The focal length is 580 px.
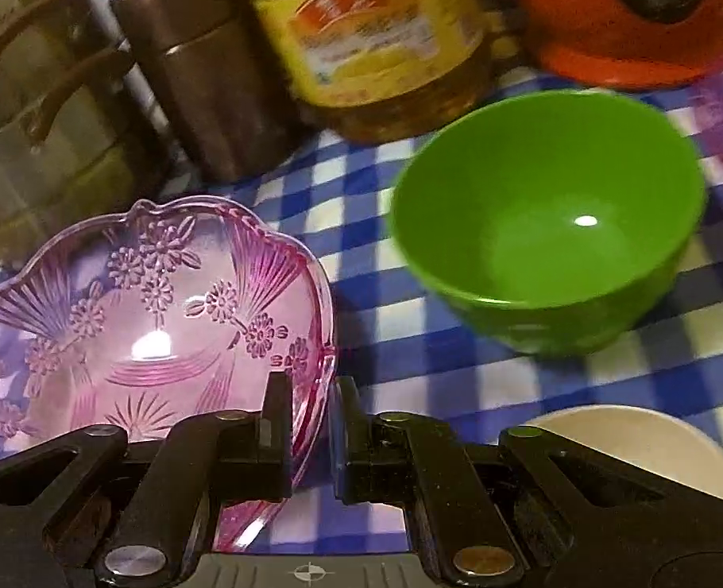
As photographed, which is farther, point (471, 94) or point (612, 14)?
point (471, 94)

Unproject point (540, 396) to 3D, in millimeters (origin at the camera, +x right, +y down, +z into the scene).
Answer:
(86, 50, 274)

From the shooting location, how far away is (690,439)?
18.3 cm

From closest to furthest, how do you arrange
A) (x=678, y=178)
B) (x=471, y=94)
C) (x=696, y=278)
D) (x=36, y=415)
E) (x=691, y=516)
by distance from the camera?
1. (x=691, y=516)
2. (x=36, y=415)
3. (x=678, y=178)
4. (x=696, y=278)
5. (x=471, y=94)

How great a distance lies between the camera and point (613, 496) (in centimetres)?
7.6

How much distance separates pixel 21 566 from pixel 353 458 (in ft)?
0.177

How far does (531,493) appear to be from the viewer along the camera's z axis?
0.250 feet

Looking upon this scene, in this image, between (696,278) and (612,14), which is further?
(612,14)

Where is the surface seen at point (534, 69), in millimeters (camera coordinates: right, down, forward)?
(147, -183, 455)

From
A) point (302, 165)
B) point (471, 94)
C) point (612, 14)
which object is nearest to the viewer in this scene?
point (612, 14)

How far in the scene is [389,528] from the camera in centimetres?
25.5

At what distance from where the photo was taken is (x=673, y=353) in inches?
10.23

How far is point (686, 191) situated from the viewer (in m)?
0.231

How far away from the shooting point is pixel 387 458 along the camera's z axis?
0.093m

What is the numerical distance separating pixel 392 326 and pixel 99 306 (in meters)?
0.166

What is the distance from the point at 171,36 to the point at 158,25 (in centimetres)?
1.4

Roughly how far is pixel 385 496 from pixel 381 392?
0.215 meters

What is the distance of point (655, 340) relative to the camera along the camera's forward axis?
0.880 ft

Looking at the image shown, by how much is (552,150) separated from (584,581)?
0.290 meters

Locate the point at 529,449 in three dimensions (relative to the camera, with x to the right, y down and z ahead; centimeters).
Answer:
(2.6, 2.4, 8.6)

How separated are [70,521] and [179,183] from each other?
1.699 feet

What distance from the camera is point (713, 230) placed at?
0.970 feet
